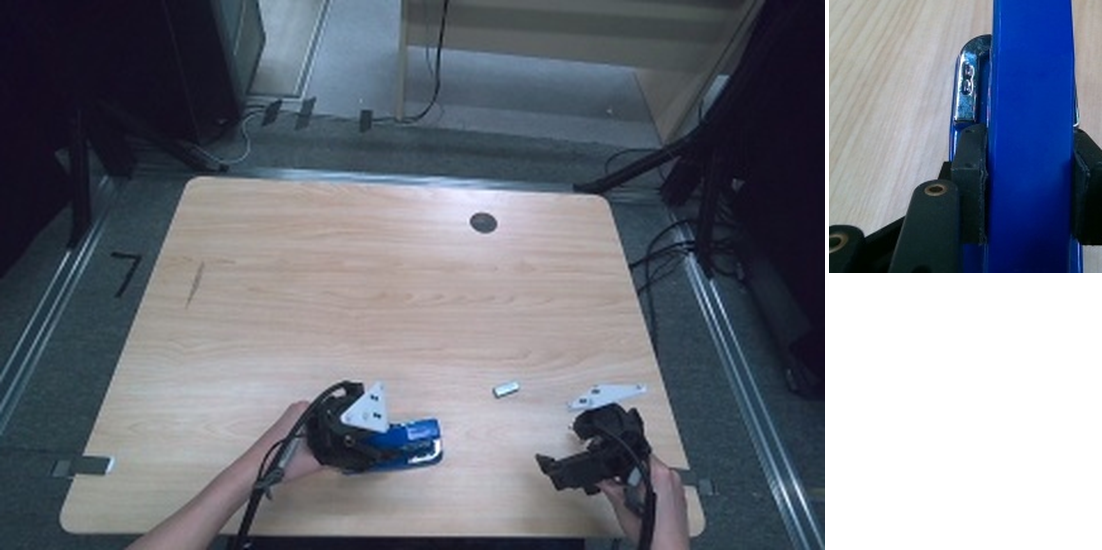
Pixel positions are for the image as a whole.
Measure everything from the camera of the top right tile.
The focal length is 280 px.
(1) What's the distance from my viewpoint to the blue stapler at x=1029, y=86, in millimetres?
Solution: ~77 millimetres.
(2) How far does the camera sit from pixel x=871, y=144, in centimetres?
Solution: ~13.1 centimetres.
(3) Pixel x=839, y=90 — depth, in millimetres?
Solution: ~143 millimetres.
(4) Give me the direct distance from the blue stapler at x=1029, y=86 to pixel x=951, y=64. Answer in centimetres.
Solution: ~7.7 centimetres.
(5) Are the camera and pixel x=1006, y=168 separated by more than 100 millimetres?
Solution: No.
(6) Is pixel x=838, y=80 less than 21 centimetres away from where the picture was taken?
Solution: Yes.
